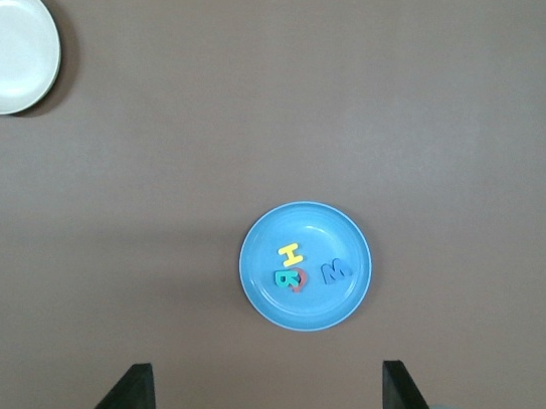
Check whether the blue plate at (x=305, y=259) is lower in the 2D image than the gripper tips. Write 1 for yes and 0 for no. 0
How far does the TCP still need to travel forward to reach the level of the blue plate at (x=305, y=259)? 43.1 cm
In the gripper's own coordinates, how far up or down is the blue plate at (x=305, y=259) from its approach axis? down by 4.3 cm
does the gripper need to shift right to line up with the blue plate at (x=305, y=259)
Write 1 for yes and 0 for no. 1
